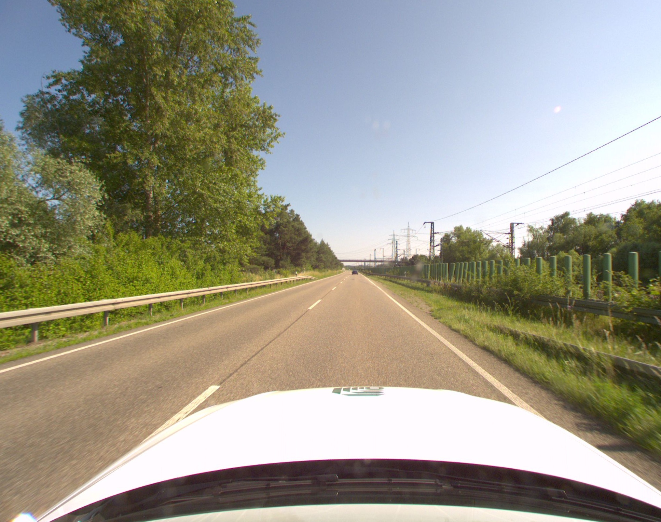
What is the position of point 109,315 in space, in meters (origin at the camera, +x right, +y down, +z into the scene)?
(-7.69, 1.90, 11.68)

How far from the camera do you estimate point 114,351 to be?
254 inches

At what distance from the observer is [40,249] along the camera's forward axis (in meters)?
14.8

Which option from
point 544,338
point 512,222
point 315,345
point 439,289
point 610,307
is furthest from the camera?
point 512,222

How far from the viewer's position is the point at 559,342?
466 centimetres

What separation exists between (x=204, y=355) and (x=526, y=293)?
904 centimetres

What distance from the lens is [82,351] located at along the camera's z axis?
654 cm

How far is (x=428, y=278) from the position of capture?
988 inches

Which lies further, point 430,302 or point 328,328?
point 430,302

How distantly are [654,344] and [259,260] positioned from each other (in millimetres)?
62979

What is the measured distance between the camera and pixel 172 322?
9.96 m

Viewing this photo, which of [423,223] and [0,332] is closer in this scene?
[0,332]

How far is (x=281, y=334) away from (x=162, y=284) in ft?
31.7

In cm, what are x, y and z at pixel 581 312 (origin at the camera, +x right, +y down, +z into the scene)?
(681, 137, 801)

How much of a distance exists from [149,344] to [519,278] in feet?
36.0

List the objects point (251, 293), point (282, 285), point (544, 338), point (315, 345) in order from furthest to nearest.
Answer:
point (282, 285)
point (251, 293)
point (315, 345)
point (544, 338)

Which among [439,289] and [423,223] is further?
[423,223]

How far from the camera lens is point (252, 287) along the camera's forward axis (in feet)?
76.1

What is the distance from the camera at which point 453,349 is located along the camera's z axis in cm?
578

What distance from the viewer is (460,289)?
51.0ft

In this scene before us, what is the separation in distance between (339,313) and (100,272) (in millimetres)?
8492

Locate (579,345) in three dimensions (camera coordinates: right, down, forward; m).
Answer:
(3.59, 1.20, 4.25)

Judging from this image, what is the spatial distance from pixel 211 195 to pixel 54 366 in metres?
14.0
